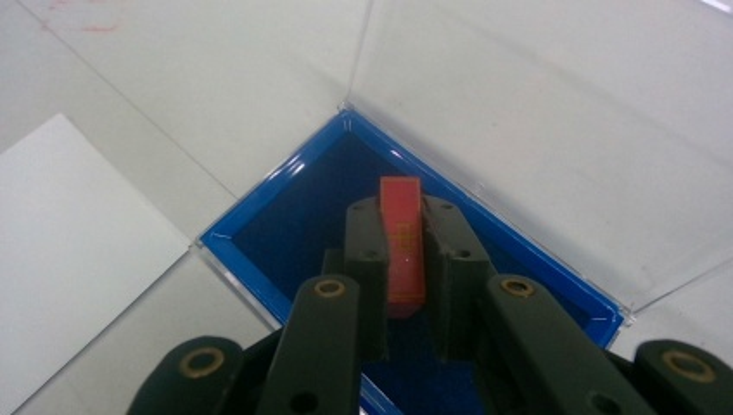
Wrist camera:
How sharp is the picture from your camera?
Slightly soft and grainy
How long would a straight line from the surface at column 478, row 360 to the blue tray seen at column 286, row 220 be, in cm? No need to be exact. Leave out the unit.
9
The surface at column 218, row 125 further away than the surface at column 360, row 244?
yes
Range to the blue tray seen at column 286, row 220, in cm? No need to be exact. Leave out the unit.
14
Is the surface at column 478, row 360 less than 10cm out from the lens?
yes
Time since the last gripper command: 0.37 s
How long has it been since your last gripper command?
It has been 0.37 s since my last gripper command.
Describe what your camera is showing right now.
A dark gripper is holding a red, block-like object over a blue-lined box with clear sides on a pale tiled surface, with a white sheet off to the left.
